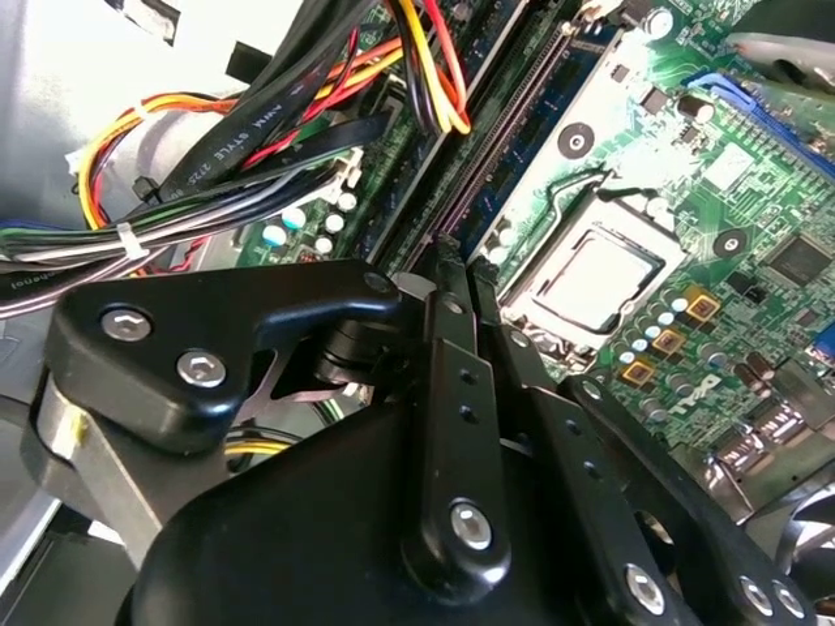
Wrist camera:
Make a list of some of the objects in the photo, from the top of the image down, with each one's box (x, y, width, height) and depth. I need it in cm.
bundled power cable: [0, 0, 470, 318], 11.4 cm
green motherboard: [239, 0, 596, 451], 18.5 cm
blue cable: [682, 70, 153, 113], 14.6 cm
bundled power cable: [312, 399, 32, 27], 21.7 cm

